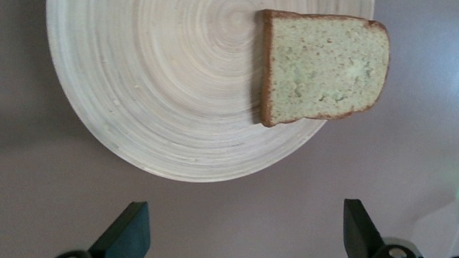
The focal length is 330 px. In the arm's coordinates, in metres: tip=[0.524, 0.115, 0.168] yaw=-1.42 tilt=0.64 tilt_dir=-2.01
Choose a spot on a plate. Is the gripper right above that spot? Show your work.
Plate: pixel (164, 43)
Spot straight below the gripper: (163, 93)
Offset right in the picture ≈ 0.009 m
Offset up in the picture ≈ 0.041 m
Picture right, in the arm's axes = (cos(yaw), sin(yaw)) = (cos(-1.42), sin(-1.42)) = (0.150, -0.989)
Picture up, in the arm's axes = (-sin(yaw), cos(yaw)) = (0.989, 0.150)
Move = offset right × picture right + offset up × picture up = 0.009 × (0.150, -0.989) + 0.041 × (0.989, 0.150) = (0.042, -0.003) m
Goal = tip + move = (0.524, 0.115) + (0.042, -0.003) = (0.566, 0.112) m
Length of the move = √(0.042² + (-0.003)²) = 0.042 m
Lined up (within 0.02 m)? 0.042 ≥ 0.02, so no
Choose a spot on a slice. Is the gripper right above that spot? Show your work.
Slice: pixel (326, 79)
Spot straight below the gripper: (163, 93)
Offset right in the picture ≈ 0.158 m
Offset up in the picture ≈ -0.016 m (measured parallel to the ground, though from here the point appears above the landing spot)
Picture right, in the arm's axes = (cos(yaw), sin(yaw)) = (cos(-1.42), sin(-1.42)) = (0.150, -0.989)
Picture up, in the arm's axes = (-sin(yaw), cos(yaw)) = (0.989, 0.150)
Move = offset right × picture right + offset up × picture up = 0.158 × (0.150, -0.989) + (-0.016) × (0.989, 0.150) = (0.008, -0.159) m
Goal = tip + move = (0.524, 0.115) + (0.008, -0.159) = (0.532, -0.044) m
Length of the move = √(0.008² + (-0.159)²) = 0.159 m
Lined up (within 0.02 m)? 0.159 ≥ 0.02, so no
